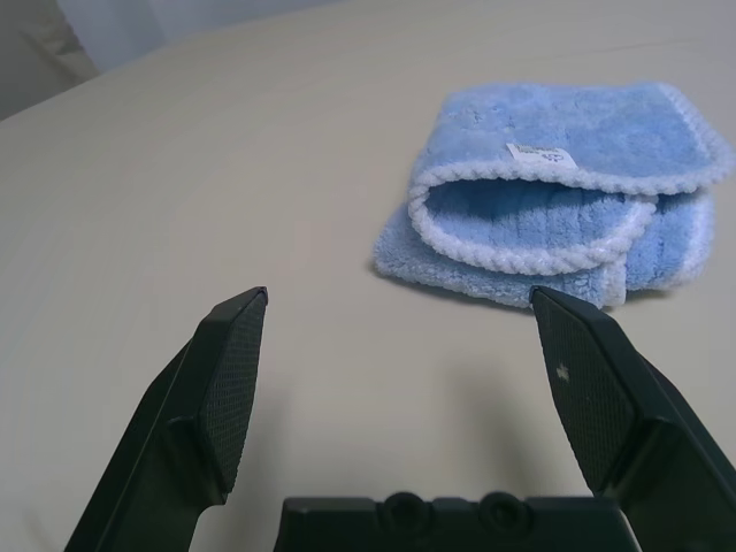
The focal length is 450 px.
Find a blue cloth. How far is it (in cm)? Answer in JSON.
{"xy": [564, 191], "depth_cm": 17.8}
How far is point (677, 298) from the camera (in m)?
0.189
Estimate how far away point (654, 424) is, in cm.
7.5
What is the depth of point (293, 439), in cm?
17.8
